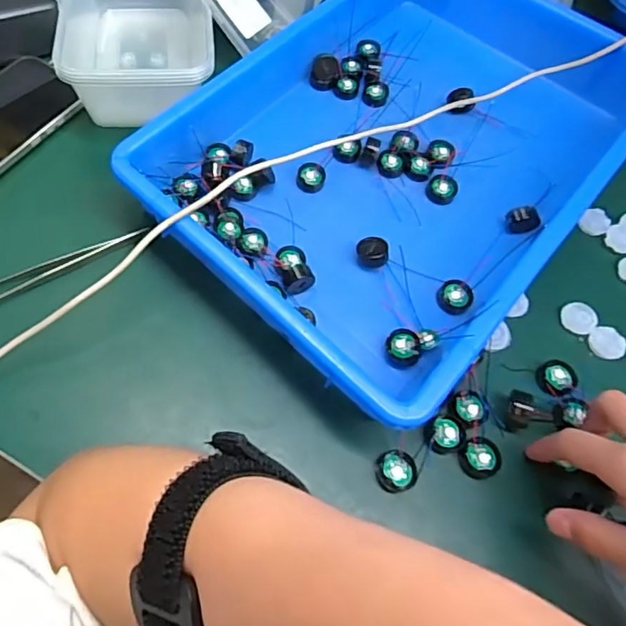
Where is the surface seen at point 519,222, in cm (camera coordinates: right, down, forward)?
(14.6, -6.8, 42.0)

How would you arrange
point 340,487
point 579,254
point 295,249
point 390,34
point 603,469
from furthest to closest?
point 390,34, point 579,254, point 295,249, point 340,487, point 603,469

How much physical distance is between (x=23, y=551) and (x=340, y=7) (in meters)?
0.413

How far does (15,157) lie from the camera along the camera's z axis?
0.388 metres

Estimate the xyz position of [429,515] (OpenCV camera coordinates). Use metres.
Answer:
(0.062, 0.109, 0.354)

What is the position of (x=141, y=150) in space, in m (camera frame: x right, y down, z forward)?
(-0.112, -0.106, 0.344)

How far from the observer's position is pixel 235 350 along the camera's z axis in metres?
0.362

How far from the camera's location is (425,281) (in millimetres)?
398

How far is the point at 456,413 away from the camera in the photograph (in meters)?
0.368

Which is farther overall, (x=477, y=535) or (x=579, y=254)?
(x=579, y=254)

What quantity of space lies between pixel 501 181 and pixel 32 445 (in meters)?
0.360

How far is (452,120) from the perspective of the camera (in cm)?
45.4

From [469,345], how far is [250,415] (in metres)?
0.131

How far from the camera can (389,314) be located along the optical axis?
1.263 ft

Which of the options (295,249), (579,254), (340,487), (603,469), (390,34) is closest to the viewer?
(603,469)

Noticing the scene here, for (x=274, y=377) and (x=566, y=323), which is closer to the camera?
(x=274, y=377)

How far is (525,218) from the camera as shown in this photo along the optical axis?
16.43 inches

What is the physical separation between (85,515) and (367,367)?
0.193m

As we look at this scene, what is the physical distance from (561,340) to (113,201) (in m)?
0.332

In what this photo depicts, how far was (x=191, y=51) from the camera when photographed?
17.64 inches

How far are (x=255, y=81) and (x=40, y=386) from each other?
26.0 cm

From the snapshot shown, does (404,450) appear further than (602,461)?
Yes

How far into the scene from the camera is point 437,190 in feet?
1.393
